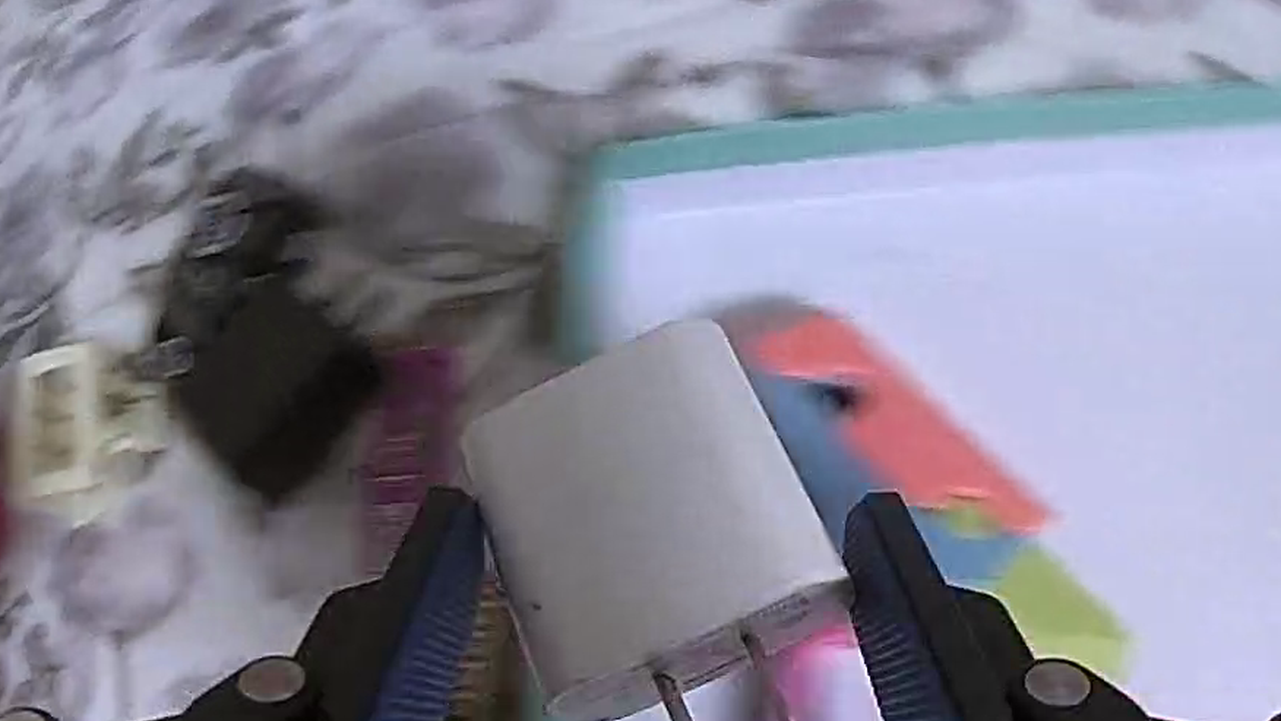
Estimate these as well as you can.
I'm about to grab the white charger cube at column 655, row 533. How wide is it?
3.9 cm

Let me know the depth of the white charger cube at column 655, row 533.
10.3 cm

